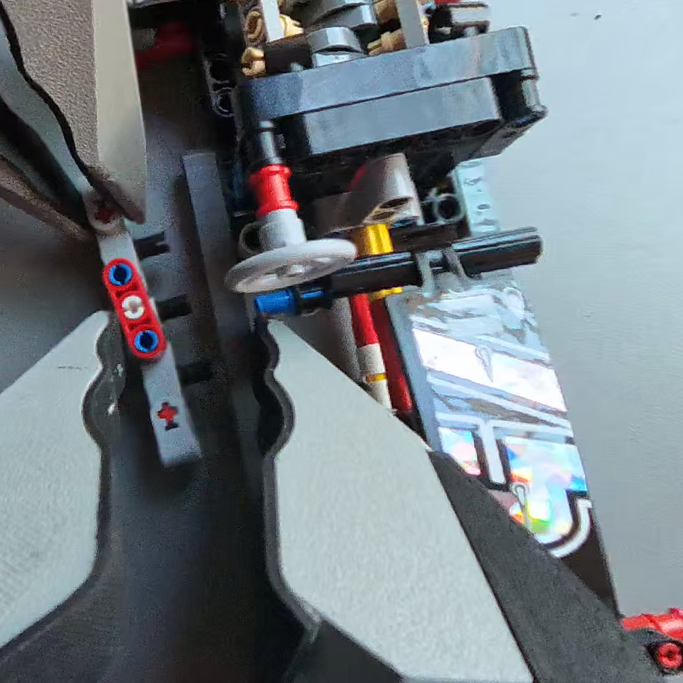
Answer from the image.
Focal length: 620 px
the surface at (593, 208) distance from lens = 18.4 cm
depth diff the grey beam at (163, 397) - the surface at (45, 409) = 4.5 cm
which nearer the surface at (413, 179) or the surface at (582, 62) = the surface at (413, 179)
